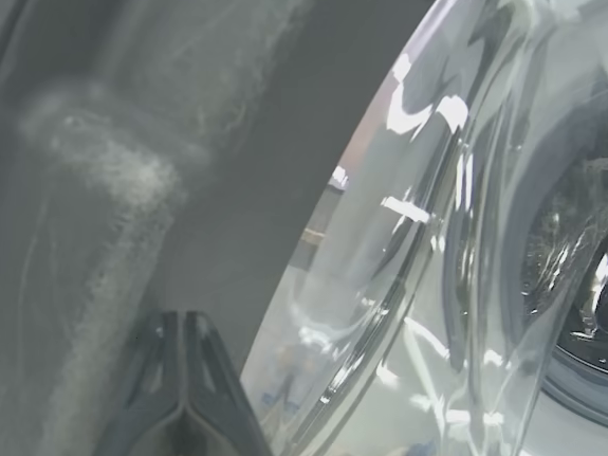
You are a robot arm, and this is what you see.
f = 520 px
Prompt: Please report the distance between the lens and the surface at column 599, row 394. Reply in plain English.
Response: The depth is 53.6 cm.

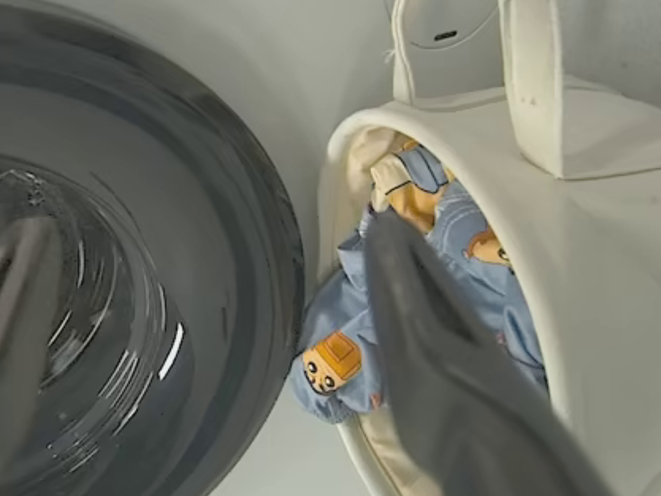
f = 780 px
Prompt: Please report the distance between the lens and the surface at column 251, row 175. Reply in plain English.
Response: The depth is 48.5 cm.

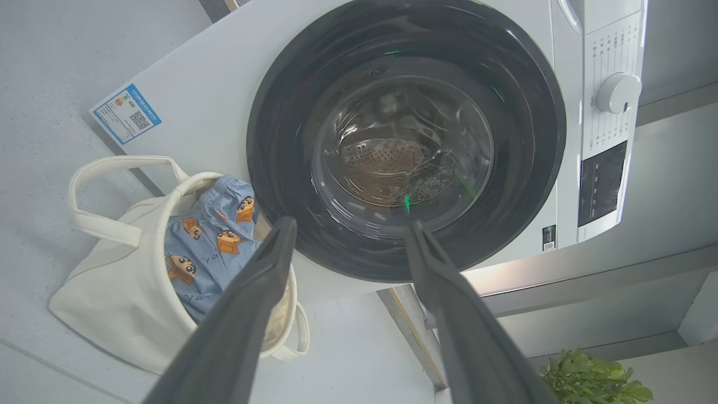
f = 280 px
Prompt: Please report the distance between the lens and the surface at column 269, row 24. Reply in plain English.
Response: The depth is 35.4 cm.

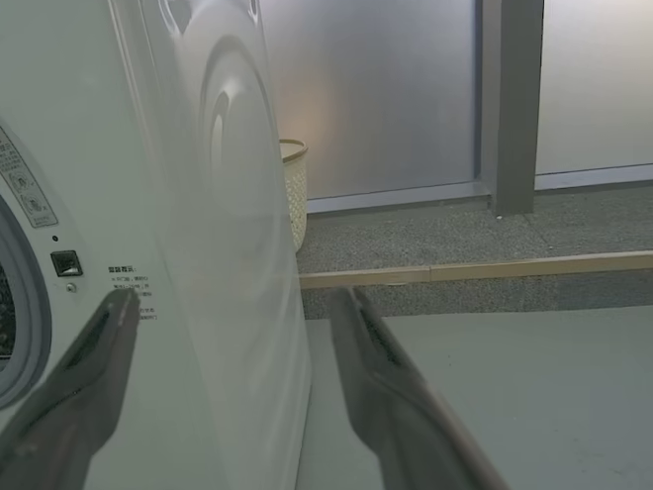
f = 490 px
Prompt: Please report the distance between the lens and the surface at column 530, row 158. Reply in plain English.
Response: The depth is 117.8 cm.

